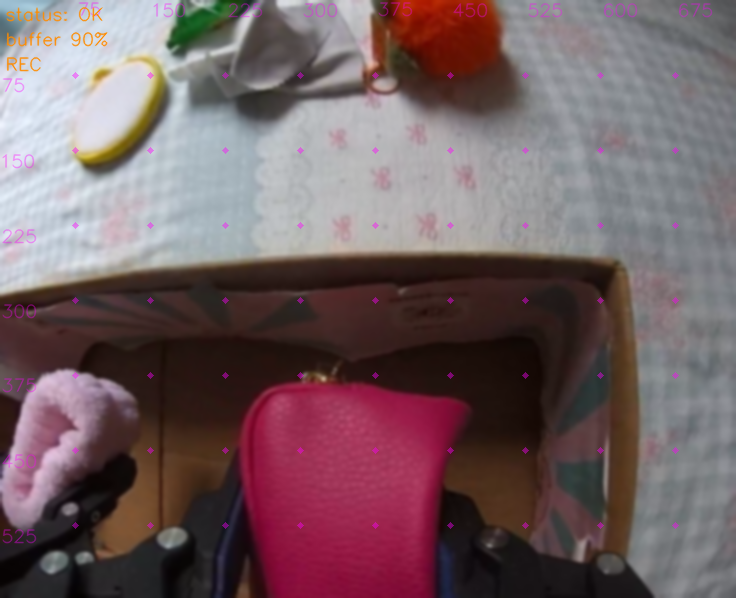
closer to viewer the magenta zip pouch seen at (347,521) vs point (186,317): the magenta zip pouch seen at (347,521)
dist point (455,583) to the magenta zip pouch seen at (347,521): 1.1 inches
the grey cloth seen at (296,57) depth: 9.2 inches
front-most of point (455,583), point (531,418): point (455,583)
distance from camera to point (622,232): 7.6 inches
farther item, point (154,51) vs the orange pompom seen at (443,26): point (154,51)
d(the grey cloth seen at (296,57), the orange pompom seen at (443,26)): 4.0 inches
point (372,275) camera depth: 4.7 inches
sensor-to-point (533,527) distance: 6.2 inches
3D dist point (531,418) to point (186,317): 6.6 inches
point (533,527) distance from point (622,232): 6.4 inches
